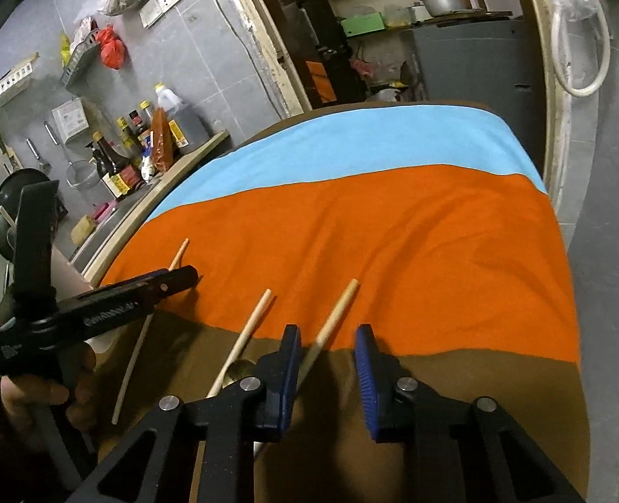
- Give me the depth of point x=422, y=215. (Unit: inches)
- I'd say 6.5 in.
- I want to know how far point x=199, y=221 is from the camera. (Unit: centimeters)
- It's 28.1 cm away.
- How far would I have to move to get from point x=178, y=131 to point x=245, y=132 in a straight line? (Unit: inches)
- Just about 8.0 in.
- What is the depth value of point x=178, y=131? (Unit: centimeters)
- Maybe 66.6 cm.
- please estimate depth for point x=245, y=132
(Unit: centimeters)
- I'd say 74.3 cm.
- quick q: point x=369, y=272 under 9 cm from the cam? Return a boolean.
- False
